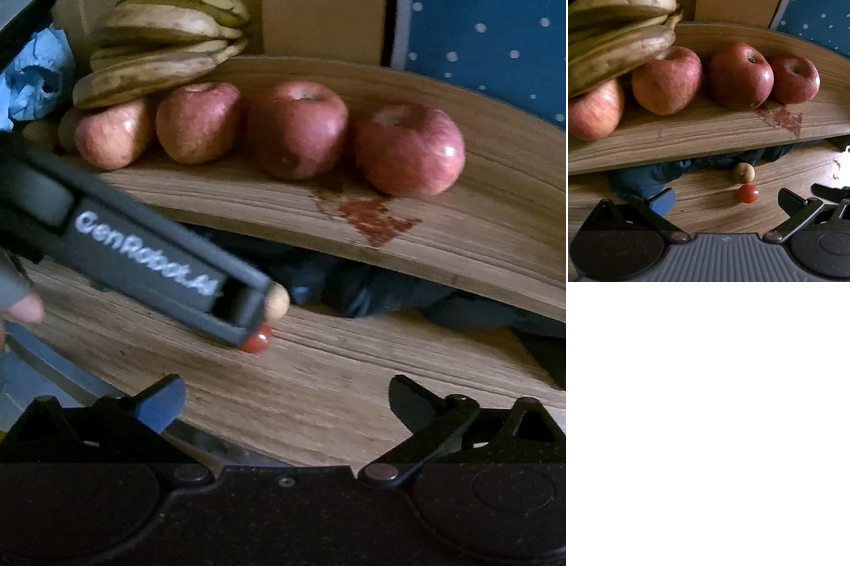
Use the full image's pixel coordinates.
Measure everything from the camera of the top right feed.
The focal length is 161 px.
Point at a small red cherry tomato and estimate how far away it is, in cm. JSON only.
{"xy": [747, 193], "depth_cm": 18.4}
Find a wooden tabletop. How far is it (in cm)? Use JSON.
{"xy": [703, 208], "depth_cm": 18.4}
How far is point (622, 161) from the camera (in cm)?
12.3
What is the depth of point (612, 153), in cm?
12.3
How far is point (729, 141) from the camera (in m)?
0.15
